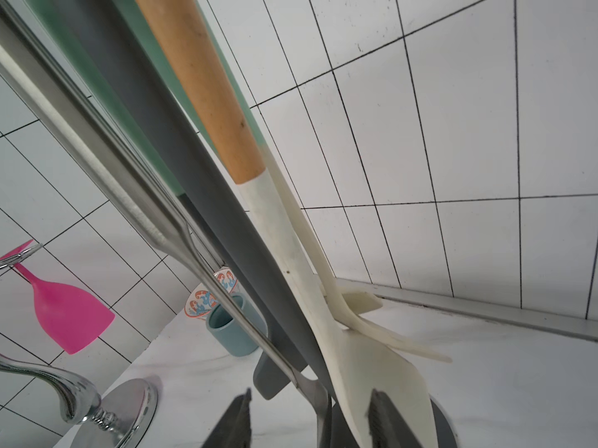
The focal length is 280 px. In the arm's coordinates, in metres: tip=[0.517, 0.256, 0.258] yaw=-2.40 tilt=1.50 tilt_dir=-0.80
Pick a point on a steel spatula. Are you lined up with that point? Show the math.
Steel spatula: at (322, 414)
Going straight down, the gripper lands: below the image
Gap right in the image ≈ -0.043 m
Gap up in the image ≈ 0.079 m
Image right, in the arm's axes = (cos(yaw), sin(yaw)) = (cos(-2.40), sin(-2.40)) = (-0.737, -0.675)
Image up, in the arm's axes = (-sin(yaw), cos(yaw)) = (0.675, -0.737)
Move = gap right × image right + gap up × image up = -0.043 × (-0.737, -0.675) + 0.079 × (0.675, -0.737) = (0.085, -0.029) m
New position = tip + move = (0.517, 0.256) + (0.085, -0.029) = (0.602, 0.227) m
Distance to move = √(0.085² + (-0.029)²) = 0.090 m
Lined up (within 0.02 m)? 0.090 ≥ 0.02, so no
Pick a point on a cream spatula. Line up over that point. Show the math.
Cream spatula: at (301, 268)
Going straight down, the gripper lands: below the image
Gap right in the image ≈ 0.002 m
Gap up in the image ≈ 0.060 m
Image right, in the arm's axes = (cos(yaw), sin(yaw)) = (cos(-2.40), sin(-2.40)) = (-0.737, -0.675)
Image up, in the arm's axes = (-sin(yaw), cos(yaw)) = (0.675, -0.737)
Move = gap right × image right + gap up × image up = 0.002 × (-0.737, -0.675) + 0.060 × (0.675, -0.737) = (0.039, -0.046) m
New position = tip + move = (0.517, 0.256) + (0.039, -0.046) = (0.556, 0.210) m
Distance to move = √(0.039² + (-0.046)²) = 0.060 m
Lined up to begin with (within 0.02 m)? 0.060 ≥ 0.02, so no
